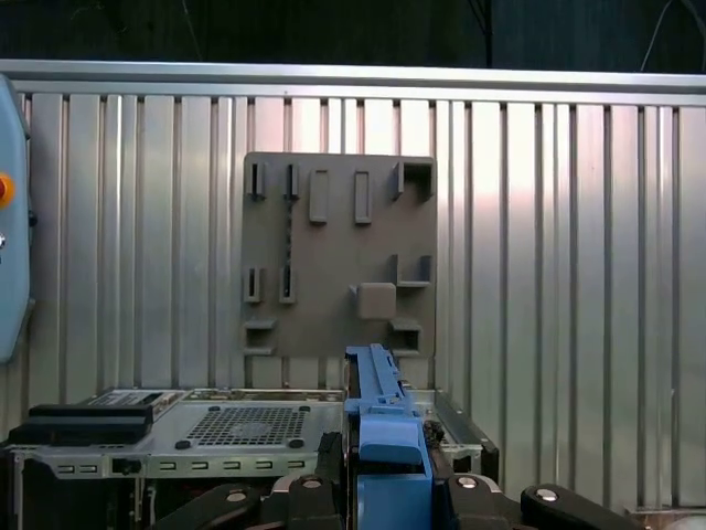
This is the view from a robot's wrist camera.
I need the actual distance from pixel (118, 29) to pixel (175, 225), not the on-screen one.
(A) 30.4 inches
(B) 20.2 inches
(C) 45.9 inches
(C) 45.9 inches
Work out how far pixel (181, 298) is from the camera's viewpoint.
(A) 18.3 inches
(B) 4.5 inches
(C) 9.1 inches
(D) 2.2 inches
(A) 18.3 inches
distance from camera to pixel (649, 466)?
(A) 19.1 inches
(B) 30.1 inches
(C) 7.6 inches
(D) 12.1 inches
(A) 19.1 inches
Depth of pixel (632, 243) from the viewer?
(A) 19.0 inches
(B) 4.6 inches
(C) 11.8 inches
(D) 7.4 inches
(A) 19.0 inches
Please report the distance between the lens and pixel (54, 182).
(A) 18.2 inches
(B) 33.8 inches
(A) 18.2 inches
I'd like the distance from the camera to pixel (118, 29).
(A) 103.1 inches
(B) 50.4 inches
(B) 50.4 inches
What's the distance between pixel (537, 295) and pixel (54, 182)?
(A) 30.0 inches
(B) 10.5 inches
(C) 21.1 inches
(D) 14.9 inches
(C) 21.1 inches
